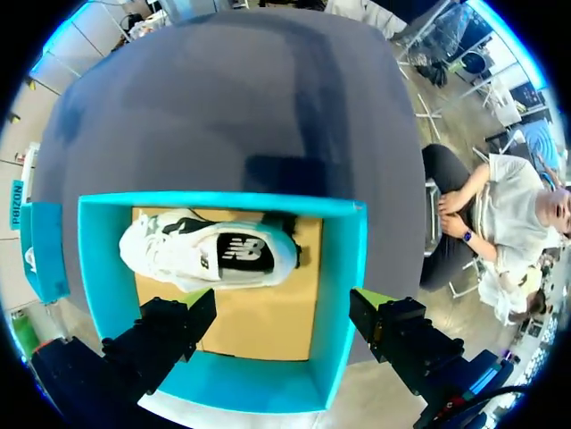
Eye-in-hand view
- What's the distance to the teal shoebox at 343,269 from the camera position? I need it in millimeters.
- The camera is 197 millimeters from the teal shoebox at 343,269.
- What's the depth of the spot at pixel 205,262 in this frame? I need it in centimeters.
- I'd estimate 19.4 centimeters.
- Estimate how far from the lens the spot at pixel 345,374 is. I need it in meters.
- That's 1.087 meters.
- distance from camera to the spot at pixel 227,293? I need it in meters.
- 0.290 meters.
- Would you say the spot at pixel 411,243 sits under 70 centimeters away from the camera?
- yes
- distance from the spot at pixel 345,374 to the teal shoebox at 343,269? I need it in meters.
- Approximately 1.569 meters.
